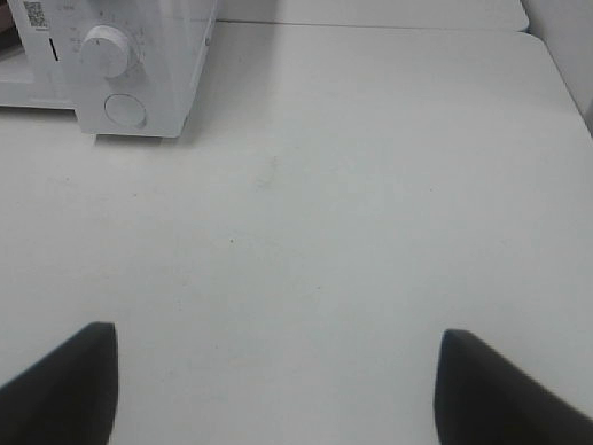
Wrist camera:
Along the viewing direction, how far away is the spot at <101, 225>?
Roughly 470 mm.
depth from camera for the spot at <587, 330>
Roughly 412 mm.
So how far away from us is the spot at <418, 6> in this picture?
Roughly 722 mm.
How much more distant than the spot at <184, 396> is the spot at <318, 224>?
Roughly 104 mm.
